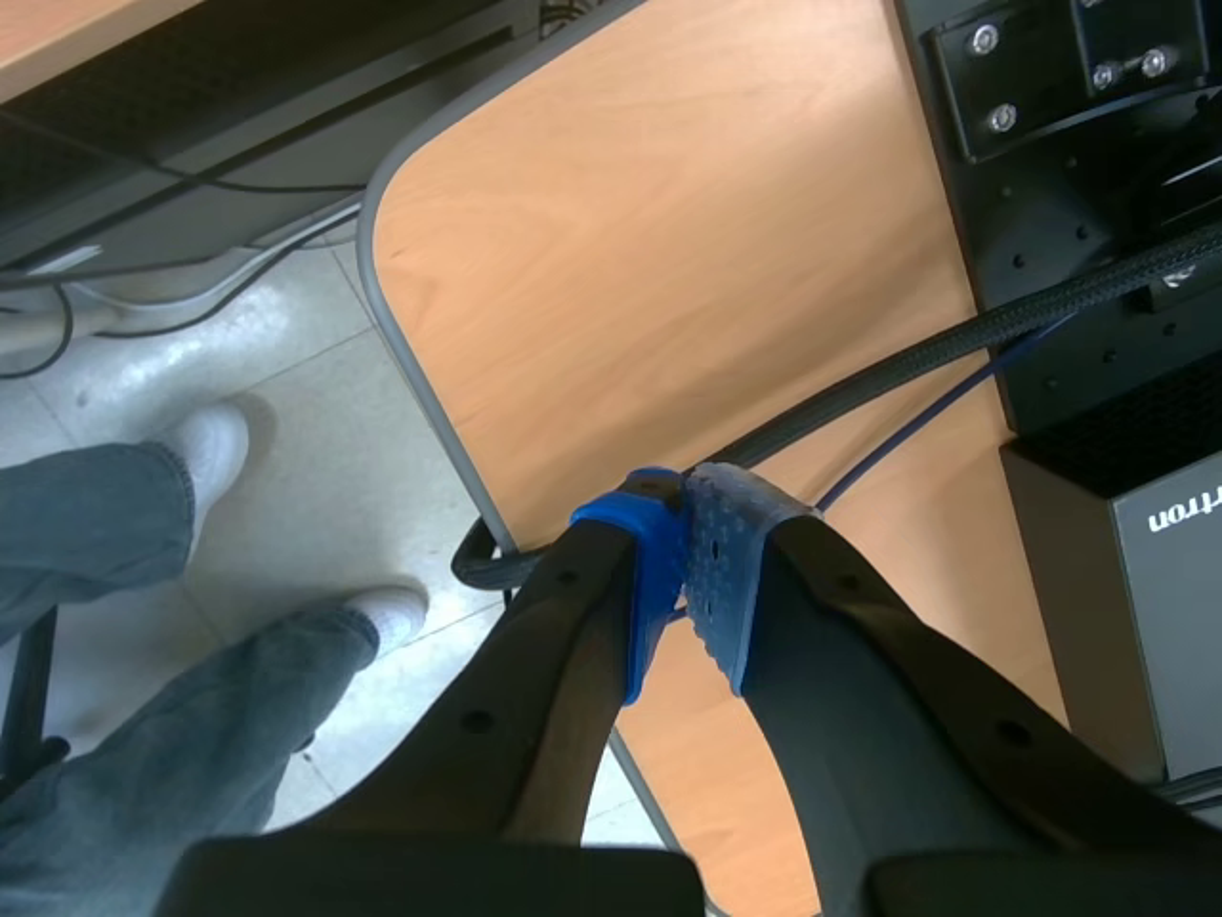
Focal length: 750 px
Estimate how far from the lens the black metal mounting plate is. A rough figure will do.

31 centimetres

